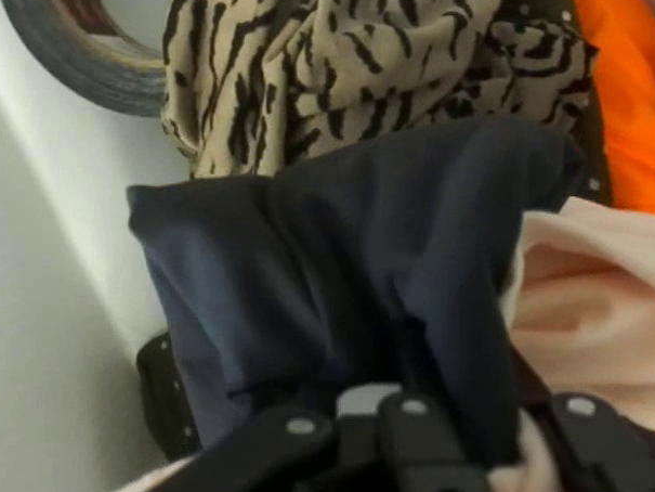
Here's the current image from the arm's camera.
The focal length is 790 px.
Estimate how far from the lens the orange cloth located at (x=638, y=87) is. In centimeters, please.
31.9 centimeters
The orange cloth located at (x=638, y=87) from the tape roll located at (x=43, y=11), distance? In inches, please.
9.4 inches
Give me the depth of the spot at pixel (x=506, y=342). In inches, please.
5.2 inches
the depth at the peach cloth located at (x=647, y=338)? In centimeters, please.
15.6 centimeters
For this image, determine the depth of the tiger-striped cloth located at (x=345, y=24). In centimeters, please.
28.8 centimeters
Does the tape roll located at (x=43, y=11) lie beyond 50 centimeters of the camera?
no
